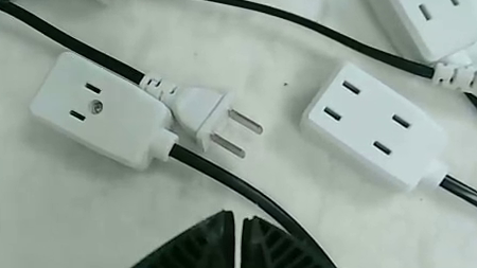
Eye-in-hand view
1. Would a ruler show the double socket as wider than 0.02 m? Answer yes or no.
Yes.
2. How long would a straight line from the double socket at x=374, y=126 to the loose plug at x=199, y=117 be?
0.069 m.
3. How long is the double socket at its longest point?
0.057 m.
